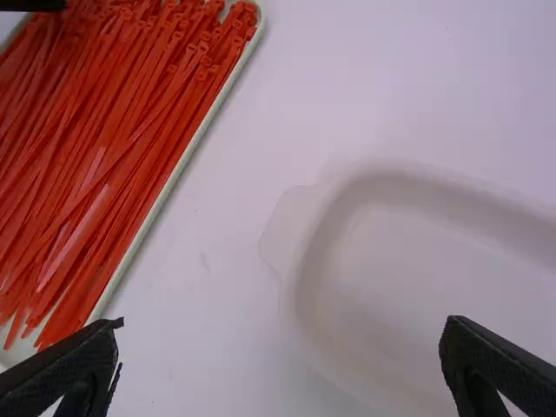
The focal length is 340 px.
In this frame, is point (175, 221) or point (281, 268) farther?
point (175, 221)

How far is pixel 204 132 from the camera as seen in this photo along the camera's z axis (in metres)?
0.30

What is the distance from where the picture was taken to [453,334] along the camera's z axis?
0.09m

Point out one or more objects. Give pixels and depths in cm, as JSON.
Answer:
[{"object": "pale shallow dish", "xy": [408, 261], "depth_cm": 24.1}]

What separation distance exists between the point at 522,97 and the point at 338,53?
0.509 ft

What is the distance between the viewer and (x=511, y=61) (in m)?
0.28

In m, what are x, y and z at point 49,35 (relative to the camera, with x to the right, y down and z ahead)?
(-0.237, -0.183, 0.348)

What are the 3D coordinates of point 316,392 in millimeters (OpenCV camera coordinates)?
(25, 119, 224)

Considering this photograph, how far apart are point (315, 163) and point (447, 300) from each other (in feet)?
0.45

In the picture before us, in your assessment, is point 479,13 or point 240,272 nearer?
point 240,272

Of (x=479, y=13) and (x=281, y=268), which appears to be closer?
(x=281, y=268)

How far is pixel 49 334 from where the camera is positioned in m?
0.26

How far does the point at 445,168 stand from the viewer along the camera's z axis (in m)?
0.26

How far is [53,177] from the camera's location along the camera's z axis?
0.29 meters

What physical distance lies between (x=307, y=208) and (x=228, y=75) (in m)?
0.16

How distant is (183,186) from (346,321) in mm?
168

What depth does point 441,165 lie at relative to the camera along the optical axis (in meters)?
0.26

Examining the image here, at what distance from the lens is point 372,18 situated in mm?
316
